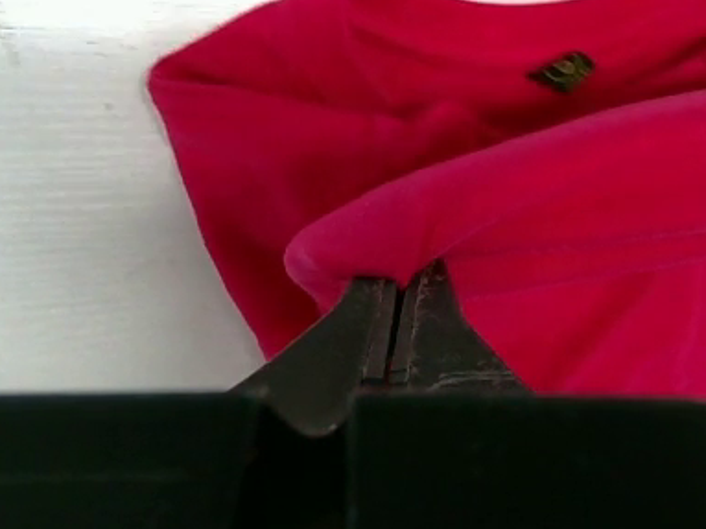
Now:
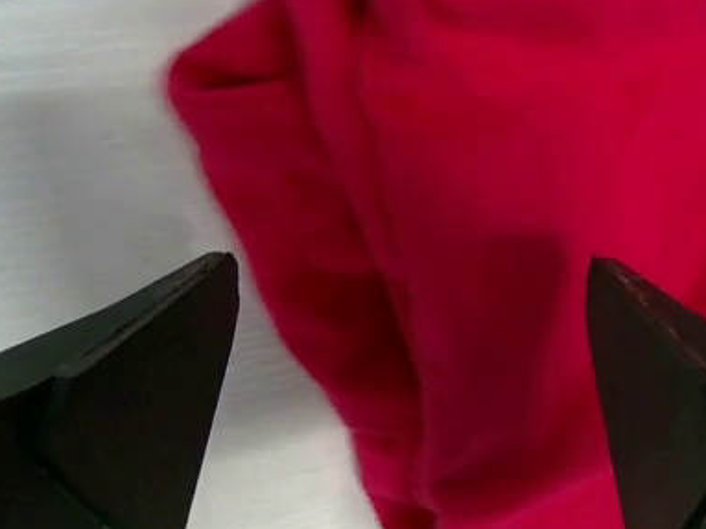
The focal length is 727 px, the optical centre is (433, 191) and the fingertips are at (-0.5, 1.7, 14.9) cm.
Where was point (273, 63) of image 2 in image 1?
[233, 67]
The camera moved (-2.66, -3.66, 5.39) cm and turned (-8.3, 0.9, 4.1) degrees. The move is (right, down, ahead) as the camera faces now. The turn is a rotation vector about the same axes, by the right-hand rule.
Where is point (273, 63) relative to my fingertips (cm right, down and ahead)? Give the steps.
In image 1: (233, 67)
Lens distortion: small
Without the rotation = (233, 67) rotated by (8.3, -0.9, -4.1) degrees = (201, -30)
Shift in y = -30 - 63 = -93 px
Pixels from centre = -30 - 191 = -221 px
Depth = (focal length × move down - pixels from centre × move ahead) / shift = (727 × (-3.66) - (-221) × 5.39) / (-93) = (-2660.82 - (-1191.19)) / (-93) = -1469.63 / (-93) = 15.8 cm
Right of the camera = (x - centre x) × depth / focal length = (273 - 433) × 15.8 / 727 = -3.5 cm
Down from the camera = (y - centre y) × depth / focal length = (63 - 191) × 15.8 / 727 = -2.8 cm
From the fingertips = (right, down, depth) - fingertips = (-3.5, -2.8, 15.8) - (-0.5, 1.7, 14.9) = (-3.0, -4.5, 0.9) cm
Would closing now pinch that exact spot? no
